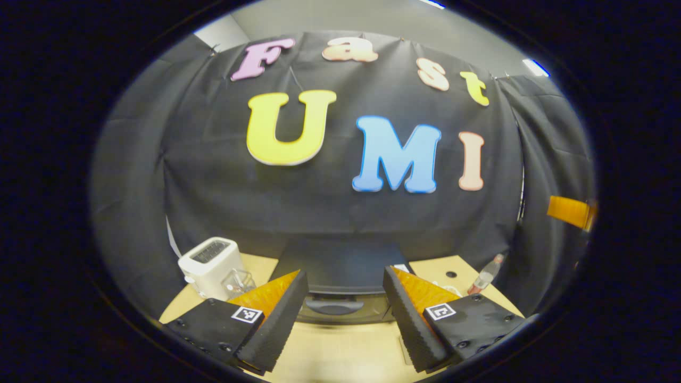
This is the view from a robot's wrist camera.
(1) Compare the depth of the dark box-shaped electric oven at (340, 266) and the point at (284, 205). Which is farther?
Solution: point at (284, 205)
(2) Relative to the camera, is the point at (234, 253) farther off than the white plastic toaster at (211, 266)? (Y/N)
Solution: Y
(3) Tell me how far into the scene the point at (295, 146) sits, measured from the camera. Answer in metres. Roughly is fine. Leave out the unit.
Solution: 0.58
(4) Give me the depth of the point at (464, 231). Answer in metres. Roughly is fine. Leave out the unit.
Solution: 0.71
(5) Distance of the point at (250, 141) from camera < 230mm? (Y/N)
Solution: N
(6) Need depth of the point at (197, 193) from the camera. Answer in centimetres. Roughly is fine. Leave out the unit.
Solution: 57
